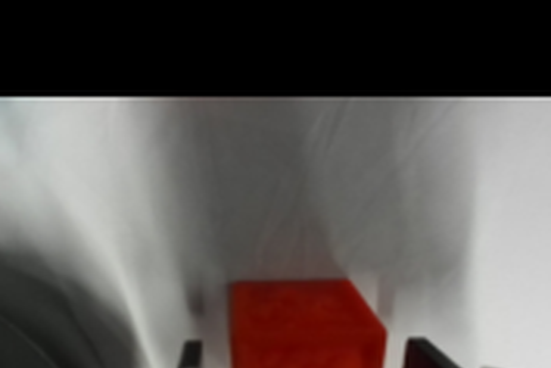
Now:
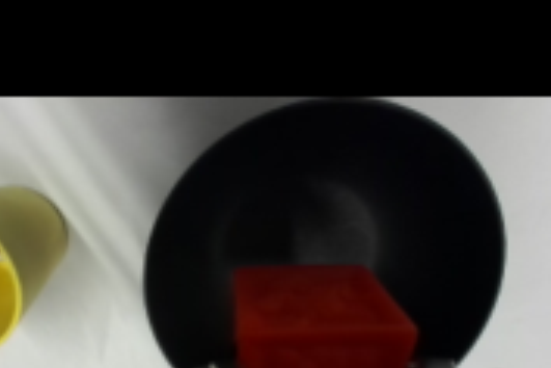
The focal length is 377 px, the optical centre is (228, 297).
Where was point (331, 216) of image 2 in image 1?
[23, 342]
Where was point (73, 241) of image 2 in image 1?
out of view
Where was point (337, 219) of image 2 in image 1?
[31, 347]
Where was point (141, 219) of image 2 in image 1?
out of view
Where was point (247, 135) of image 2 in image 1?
out of view
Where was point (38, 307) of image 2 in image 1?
out of view
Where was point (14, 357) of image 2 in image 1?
out of view
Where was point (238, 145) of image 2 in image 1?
out of view
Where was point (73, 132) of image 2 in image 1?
out of view
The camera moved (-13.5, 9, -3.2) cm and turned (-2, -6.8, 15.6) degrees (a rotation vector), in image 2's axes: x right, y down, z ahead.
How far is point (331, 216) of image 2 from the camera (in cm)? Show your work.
In image 1: (23, 342)
Lens distortion: small
With the camera's turn undone = (23, 342) rotated by (2, 6.8, -15.6) degrees = (95, 371)
Shift in x = 95 − 331 = -236 px
Pixels from centre = 95 − 228 = -133 px
Depth = (focal length × move right − pixels from centre × move ahead) / shift = (377 × (-13.5) − (-133) × (-3.2)) / (-236) = (-5089.5 − 425.6) / (-236) = -5515.1 / (-236) = 23.4 cm
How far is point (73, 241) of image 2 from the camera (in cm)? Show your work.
In image 1: out of view, so can't triangulate
Estimated depth ≈ 24.5 cm
